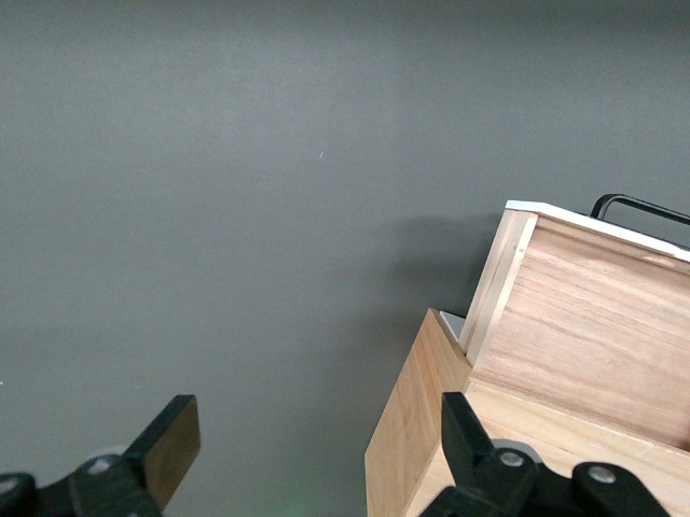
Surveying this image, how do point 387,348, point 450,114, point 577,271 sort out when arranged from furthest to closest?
point 387,348, point 450,114, point 577,271

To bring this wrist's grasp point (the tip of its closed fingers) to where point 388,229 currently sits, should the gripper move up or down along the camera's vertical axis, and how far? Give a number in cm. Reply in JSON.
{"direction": "up", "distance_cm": 10.7}

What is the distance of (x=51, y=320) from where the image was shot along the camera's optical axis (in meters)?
0.597

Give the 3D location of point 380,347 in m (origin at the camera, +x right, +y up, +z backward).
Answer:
(0.046, -0.122, -0.603)

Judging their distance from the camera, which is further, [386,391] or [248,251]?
[386,391]

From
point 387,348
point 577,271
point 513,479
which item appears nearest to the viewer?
point 513,479

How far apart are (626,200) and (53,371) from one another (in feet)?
2.550

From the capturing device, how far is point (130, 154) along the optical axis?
0.541 meters

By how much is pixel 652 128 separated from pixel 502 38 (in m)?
0.227

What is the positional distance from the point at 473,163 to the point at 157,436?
50.8 cm

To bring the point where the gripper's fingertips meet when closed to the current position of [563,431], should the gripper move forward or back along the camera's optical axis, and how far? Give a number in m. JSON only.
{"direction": "forward", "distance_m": 0.229}

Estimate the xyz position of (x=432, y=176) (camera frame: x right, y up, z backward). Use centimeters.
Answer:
(11.0, 11.4, -54.6)

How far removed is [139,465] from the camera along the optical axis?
0.113m

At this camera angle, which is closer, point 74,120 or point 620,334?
point 620,334

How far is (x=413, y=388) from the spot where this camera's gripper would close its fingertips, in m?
0.383

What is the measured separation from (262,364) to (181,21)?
1.519 ft

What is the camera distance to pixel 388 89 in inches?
20.53

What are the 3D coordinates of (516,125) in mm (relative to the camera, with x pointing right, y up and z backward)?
(215, 176, -531)

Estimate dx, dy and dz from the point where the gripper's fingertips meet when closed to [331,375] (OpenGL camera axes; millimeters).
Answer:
(-14, -103, -449)

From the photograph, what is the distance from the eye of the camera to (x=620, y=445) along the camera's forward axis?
0.396m

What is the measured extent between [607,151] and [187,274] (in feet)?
1.916

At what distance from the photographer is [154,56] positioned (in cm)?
51.4

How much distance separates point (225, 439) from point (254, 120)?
1.556ft

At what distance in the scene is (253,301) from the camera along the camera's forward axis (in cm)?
58.8

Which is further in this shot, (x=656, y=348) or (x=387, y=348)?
(x=387, y=348)

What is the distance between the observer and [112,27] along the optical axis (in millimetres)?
506

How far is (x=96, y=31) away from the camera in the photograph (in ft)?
1.666
